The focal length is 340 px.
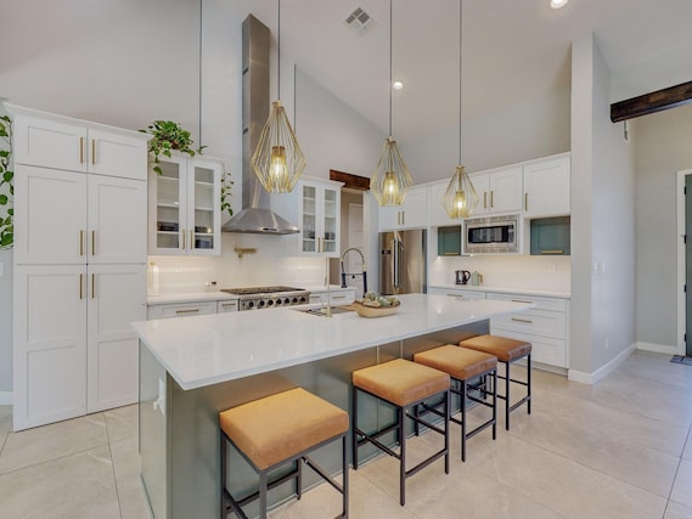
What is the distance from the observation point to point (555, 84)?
435cm

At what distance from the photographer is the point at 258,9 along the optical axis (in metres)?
4.21

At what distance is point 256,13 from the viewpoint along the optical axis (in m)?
4.30

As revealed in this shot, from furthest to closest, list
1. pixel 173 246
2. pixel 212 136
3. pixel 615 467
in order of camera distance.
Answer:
1. pixel 212 136
2. pixel 173 246
3. pixel 615 467

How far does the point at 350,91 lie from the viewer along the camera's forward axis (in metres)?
5.24

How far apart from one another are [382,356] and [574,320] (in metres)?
2.68

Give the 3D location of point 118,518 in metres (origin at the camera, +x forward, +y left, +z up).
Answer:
(1.70, 1.19, -1.35)

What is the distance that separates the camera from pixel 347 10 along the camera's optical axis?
152 inches

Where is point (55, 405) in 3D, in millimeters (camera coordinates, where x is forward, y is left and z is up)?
(2641, 2379, -1193)

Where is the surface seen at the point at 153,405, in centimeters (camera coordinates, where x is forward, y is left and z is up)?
(163, 96, -73)

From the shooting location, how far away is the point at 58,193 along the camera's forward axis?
105 inches

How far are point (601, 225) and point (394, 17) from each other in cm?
326

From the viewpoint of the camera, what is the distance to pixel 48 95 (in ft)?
10.0

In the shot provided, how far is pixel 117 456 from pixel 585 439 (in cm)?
336

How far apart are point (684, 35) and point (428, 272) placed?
370 cm

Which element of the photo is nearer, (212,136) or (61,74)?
(61,74)

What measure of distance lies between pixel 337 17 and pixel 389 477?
4.63 m

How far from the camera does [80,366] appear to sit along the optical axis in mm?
2756

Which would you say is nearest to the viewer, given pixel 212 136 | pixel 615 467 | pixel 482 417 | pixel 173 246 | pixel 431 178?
pixel 615 467

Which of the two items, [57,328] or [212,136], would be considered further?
[212,136]

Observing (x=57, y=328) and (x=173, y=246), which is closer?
(x=57, y=328)

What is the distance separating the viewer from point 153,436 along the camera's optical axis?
168cm

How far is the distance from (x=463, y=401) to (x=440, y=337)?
0.69 meters
